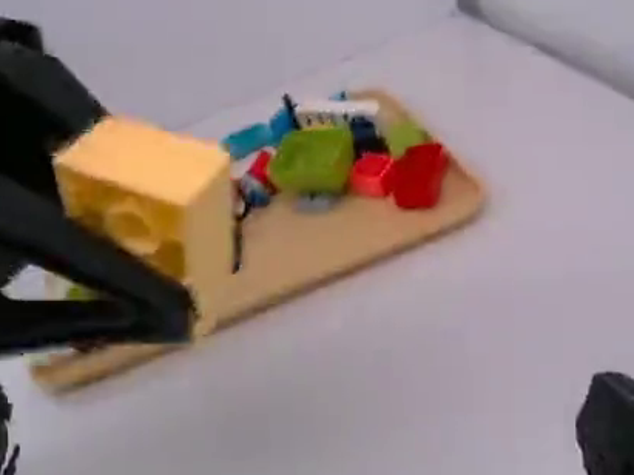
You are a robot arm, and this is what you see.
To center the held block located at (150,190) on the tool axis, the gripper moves 29 mm left and 20 mm up.
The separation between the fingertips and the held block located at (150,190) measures 51 mm.
